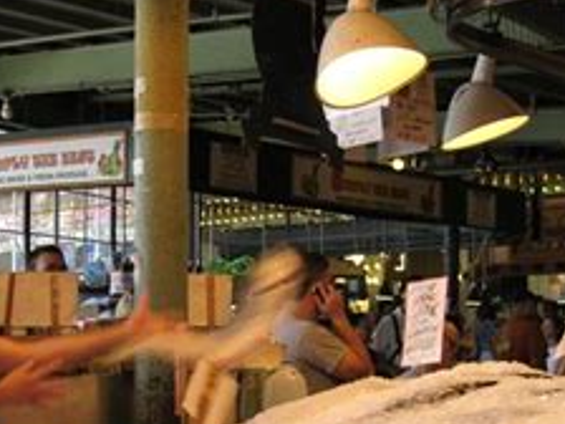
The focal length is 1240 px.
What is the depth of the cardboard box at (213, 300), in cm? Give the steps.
Opposite edges: (209, 272), (209, 327)
Actual size ≈ 26.6 cm
Apparent size = 327 − 272 = 55 px
Depth = focal length × actual size / apparent size = 1240 × 26.6 / 55 = 599.7 cm
